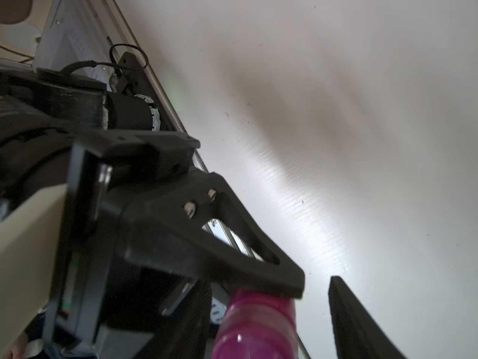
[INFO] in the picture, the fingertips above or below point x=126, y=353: above
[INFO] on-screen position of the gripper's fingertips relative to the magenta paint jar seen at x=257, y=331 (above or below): above
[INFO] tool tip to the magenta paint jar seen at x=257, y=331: 2.1 centimeters
